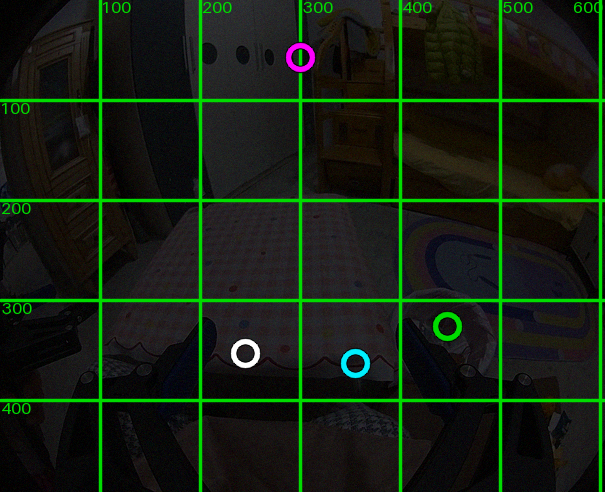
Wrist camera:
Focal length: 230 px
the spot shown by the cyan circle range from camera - 265 mm
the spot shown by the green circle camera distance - 534 mm
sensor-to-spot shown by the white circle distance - 275 mm
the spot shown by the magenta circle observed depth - 1842 mm
